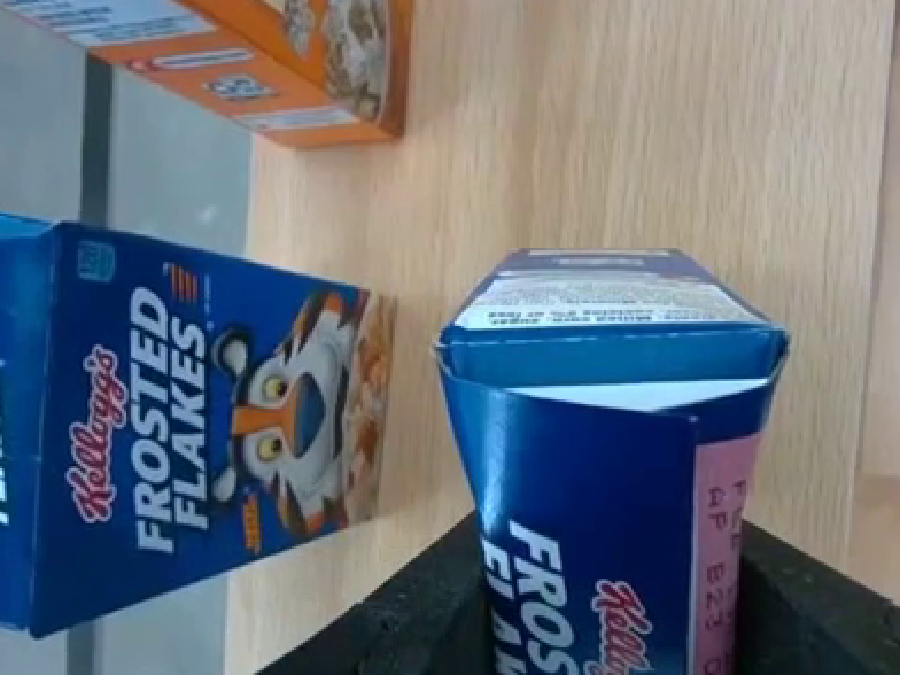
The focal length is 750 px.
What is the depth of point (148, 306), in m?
0.14
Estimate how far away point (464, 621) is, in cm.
7.5
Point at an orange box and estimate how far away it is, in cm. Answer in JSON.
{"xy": [288, 58], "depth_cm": 17.5}
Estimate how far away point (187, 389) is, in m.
0.15
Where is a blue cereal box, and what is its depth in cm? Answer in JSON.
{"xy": [129, 391], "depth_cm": 13.8}
